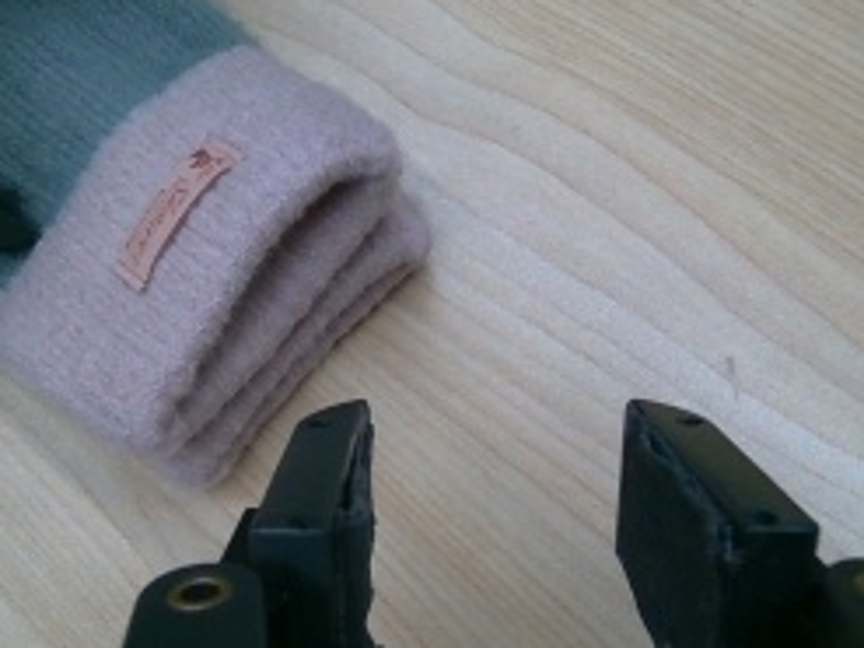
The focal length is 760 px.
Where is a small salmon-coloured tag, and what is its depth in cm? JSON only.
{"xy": [208, 162], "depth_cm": 14.1}
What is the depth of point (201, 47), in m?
0.188
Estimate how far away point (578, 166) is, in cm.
18.1
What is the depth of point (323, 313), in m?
0.156
